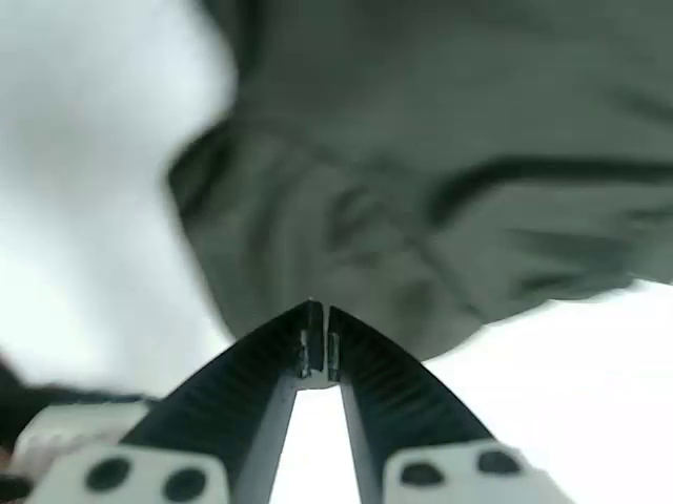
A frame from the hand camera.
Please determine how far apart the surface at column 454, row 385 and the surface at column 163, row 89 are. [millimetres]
approx. 179 mm
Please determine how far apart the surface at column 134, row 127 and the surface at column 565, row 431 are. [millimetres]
approx. 240 mm
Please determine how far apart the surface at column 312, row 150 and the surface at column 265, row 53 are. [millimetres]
approx. 37 mm
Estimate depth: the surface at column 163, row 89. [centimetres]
approx. 17.1 cm
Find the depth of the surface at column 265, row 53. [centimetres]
approx. 16.5 cm
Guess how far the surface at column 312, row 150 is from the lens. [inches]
approx. 7.1 in
